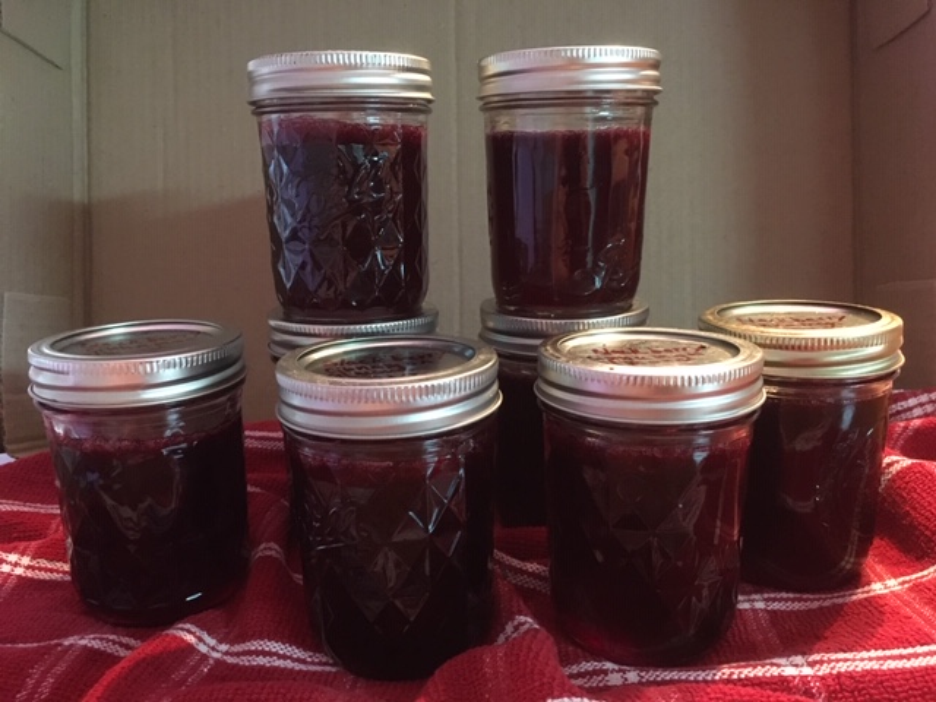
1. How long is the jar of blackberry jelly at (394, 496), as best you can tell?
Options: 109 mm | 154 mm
109 mm
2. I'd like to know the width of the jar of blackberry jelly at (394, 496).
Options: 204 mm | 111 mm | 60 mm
60 mm
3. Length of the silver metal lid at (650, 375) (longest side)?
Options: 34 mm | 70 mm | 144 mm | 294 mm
70 mm
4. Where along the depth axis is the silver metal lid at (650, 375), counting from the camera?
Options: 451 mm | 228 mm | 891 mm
451 mm
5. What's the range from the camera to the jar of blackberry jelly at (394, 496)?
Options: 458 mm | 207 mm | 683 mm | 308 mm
458 mm
